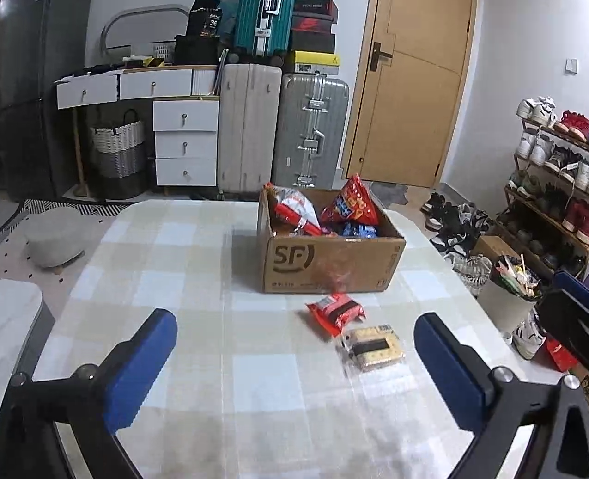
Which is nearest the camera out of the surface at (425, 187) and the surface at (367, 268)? the surface at (367, 268)
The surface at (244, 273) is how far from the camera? 0.52 m
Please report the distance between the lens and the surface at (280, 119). 1.66 m
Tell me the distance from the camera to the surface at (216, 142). 1.68 m
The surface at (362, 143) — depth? 2.44 m
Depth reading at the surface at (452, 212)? 2.23 m
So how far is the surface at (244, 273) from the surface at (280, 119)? 1.40 m
